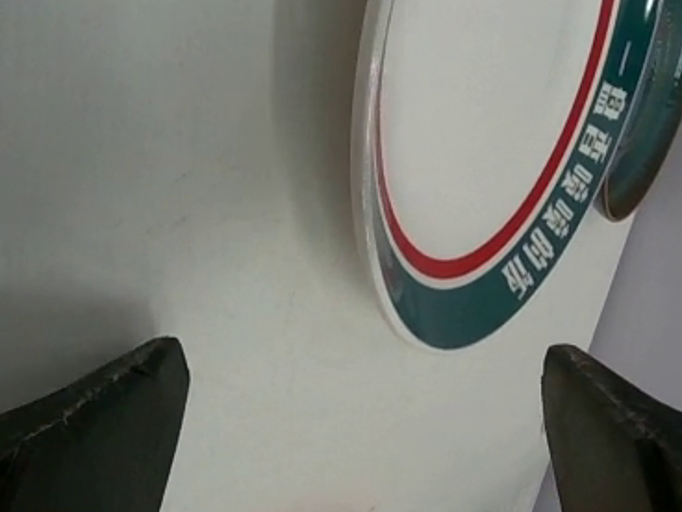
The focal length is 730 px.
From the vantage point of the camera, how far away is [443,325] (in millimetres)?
225

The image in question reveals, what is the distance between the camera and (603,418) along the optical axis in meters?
0.102

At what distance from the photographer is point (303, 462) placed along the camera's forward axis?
0.743ft

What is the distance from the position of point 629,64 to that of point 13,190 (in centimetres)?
25.1

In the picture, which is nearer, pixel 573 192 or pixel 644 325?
pixel 573 192

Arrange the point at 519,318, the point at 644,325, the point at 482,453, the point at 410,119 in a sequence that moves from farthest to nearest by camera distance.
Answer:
the point at 644,325, the point at 482,453, the point at 519,318, the point at 410,119

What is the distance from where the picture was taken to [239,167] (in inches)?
6.28

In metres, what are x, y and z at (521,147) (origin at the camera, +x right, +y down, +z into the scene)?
(0.067, -0.040, 0.268)

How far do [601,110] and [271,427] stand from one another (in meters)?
0.189

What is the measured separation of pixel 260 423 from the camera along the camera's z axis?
0.656 ft

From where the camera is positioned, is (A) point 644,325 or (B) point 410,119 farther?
(A) point 644,325

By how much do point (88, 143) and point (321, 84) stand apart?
63mm

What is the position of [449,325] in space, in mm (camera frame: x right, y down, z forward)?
(34, 22, 228)

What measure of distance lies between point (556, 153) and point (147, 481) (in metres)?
0.215

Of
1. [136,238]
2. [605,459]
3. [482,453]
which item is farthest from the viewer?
[482,453]

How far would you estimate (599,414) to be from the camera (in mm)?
104

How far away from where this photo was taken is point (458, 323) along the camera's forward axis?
0.234m

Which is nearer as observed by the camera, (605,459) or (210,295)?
(605,459)

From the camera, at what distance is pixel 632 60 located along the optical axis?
29.1 centimetres

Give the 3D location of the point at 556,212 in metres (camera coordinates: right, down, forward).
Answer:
(0.087, -0.018, 0.290)

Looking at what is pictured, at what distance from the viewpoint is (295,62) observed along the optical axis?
16.2 cm

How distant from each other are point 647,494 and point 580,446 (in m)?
0.031

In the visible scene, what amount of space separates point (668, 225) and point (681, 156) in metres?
0.047
